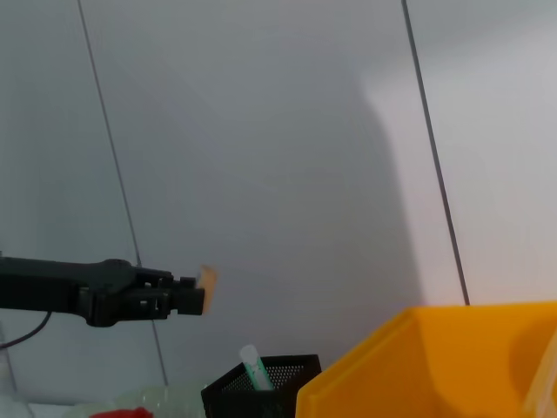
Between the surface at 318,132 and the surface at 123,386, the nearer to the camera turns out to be the surface at 318,132.
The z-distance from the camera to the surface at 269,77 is 21.5 inches.
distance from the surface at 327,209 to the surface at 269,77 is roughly 5.9 inches
